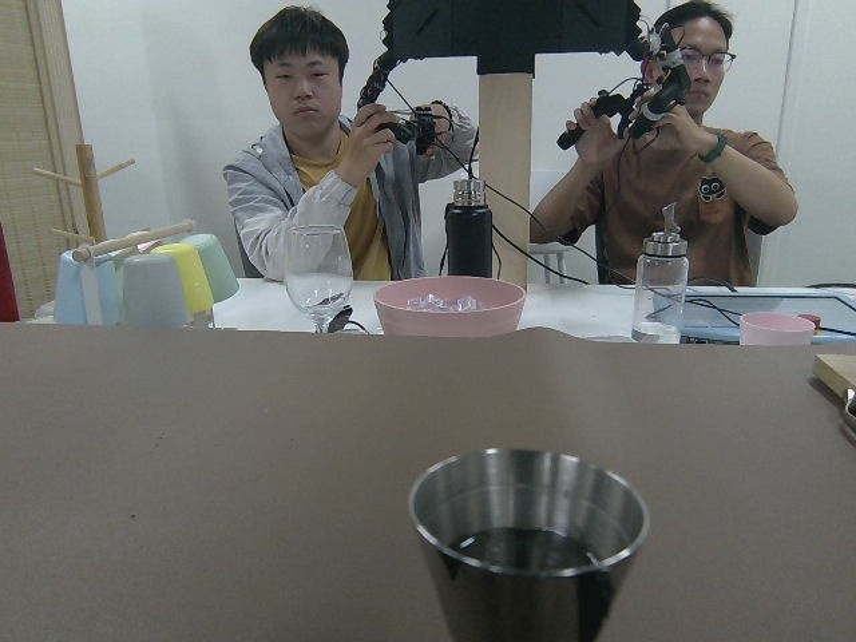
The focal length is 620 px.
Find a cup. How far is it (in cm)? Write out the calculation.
Position in the image: (763, 328)
Opposite edges: (740, 328), (815, 328)
Span in the image = 815 - 740 = 75 px
Physical span ≈ 8.1 cm
Distance from the camera = focal length * physical span / span in the image = 620 * 8.1 / 75 = 67.0 cm
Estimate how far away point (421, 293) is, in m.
0.86
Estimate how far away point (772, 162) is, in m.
1.37
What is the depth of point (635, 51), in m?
1.07
